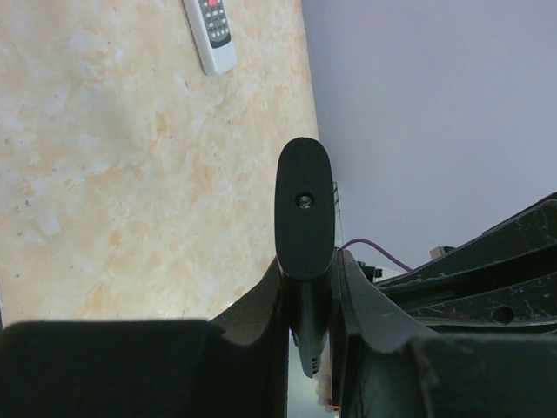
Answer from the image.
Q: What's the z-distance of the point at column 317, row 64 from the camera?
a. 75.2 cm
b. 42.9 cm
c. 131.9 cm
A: a.
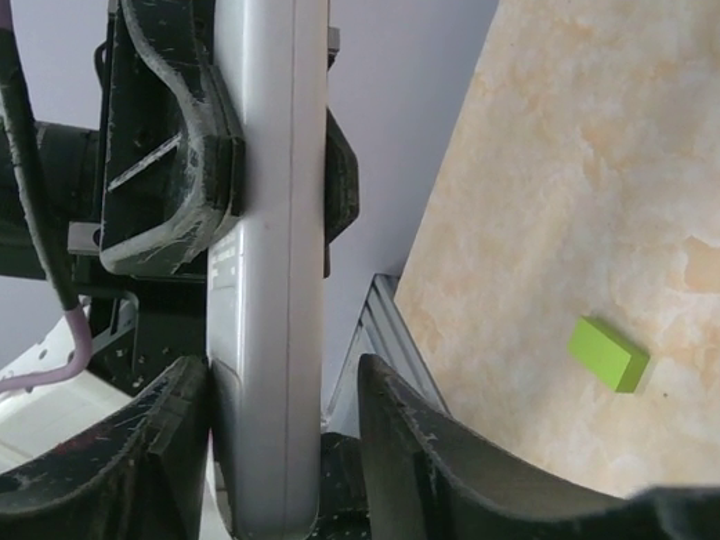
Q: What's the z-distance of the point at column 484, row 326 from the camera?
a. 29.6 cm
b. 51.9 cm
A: b.
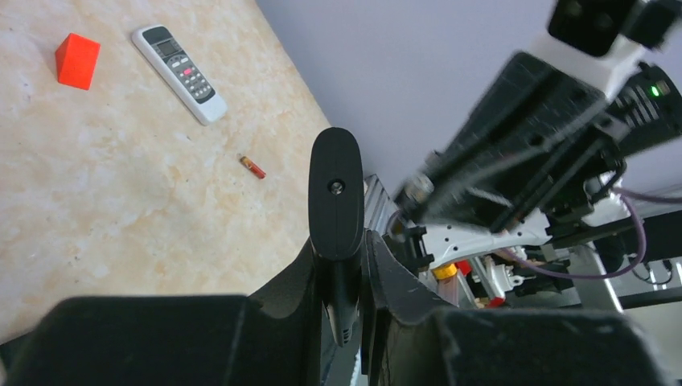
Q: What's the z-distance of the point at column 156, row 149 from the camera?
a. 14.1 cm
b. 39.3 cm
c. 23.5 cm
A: b.
